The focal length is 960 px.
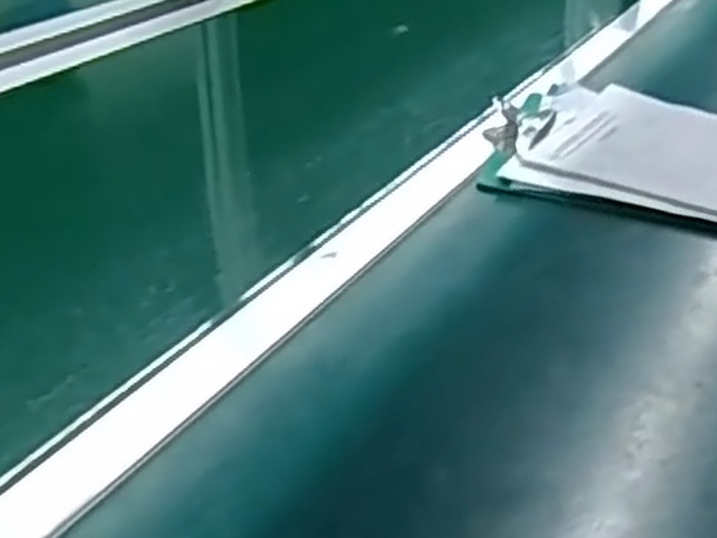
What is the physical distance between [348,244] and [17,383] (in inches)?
9.29

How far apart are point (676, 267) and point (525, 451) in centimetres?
22.5

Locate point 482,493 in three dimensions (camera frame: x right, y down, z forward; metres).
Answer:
(0.065, 0.117, 0.490)

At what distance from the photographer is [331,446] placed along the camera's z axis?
1.680 feet

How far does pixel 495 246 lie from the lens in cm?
69.4

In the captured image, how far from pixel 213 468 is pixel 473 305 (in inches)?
8.74

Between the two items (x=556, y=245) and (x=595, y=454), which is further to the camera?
(x=556, y=245)

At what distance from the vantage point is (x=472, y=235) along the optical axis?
2.316ft

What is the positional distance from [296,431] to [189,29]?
0.835m

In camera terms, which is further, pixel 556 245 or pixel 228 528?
pixel 556 245

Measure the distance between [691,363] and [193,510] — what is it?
0.306 meters

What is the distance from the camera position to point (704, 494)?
0.471m

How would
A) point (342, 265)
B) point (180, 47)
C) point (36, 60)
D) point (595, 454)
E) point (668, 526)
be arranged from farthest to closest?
point (180, 47) → point (36, 60) → point (342, 265) → point (595, 454) → point (668, 526)

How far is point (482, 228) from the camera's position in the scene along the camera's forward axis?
0.715 metres

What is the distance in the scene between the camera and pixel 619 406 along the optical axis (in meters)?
0.548

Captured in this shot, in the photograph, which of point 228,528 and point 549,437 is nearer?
point 228,528

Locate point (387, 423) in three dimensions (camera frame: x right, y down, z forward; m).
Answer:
(0.017, 0.087, 0.536)

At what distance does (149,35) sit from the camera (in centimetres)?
120.5

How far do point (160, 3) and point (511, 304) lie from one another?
76.2cm

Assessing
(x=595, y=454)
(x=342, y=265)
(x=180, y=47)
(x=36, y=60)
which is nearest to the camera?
(x=595, y=454)

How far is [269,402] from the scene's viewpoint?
0.536 metres

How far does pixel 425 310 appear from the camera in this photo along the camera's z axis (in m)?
0.626

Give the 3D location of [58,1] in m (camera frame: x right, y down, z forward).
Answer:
(-0.601, -0.544, 2.095)
